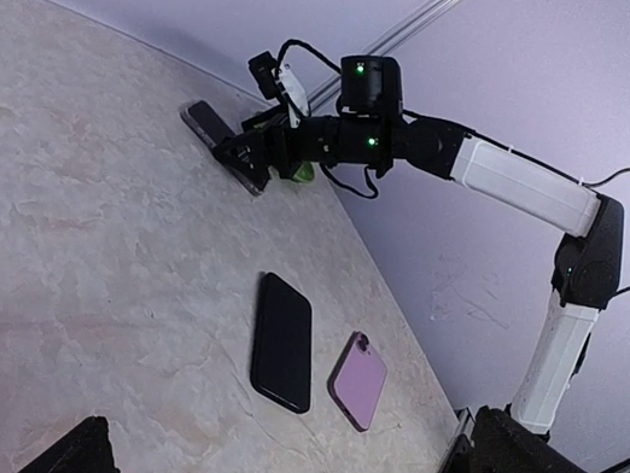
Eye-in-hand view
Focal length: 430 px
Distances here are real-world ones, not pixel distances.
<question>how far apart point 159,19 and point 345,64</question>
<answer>approx. 31.5cm</answer>
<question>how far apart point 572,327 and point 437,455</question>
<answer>approx. 26.8cm</answer>
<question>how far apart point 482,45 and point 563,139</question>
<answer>approx. 25.7cm</answer>
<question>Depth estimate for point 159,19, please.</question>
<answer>approx. 55.0cm</answer>
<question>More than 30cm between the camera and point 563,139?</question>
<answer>yes</answer>
